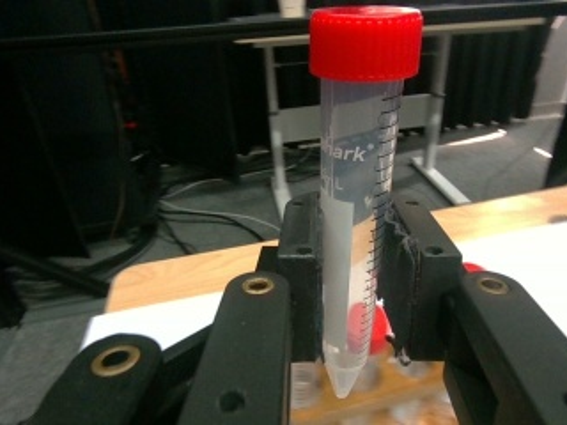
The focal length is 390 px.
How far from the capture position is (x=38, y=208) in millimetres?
1206

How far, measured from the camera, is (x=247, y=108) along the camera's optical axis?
2.117 m

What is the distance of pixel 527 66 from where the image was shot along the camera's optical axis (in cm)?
215.8

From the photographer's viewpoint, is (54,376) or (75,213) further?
(75,213)

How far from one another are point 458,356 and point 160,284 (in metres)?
0.398

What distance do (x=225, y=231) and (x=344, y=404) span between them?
4.727 ft

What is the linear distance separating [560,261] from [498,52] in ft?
7.126

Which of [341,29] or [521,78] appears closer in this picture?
[341,29]

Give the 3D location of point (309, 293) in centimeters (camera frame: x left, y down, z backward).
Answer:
(-0.5, 1.6, -7.6)

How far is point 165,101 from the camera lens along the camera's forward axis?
69.46 inches

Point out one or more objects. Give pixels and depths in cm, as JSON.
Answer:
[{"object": "tube", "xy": [358, 204], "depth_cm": 7.9}, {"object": "bright red screw cap", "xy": [365, 43], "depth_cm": 6.3}]

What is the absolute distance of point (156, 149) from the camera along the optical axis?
1.952 metres

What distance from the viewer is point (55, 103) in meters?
1.130

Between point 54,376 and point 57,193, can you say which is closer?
point 54,376

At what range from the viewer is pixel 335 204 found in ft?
0.264

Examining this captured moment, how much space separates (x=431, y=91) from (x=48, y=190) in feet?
4.936

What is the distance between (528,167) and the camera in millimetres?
1851

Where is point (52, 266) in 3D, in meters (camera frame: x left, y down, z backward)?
(0.697, 0.164, -1.222)
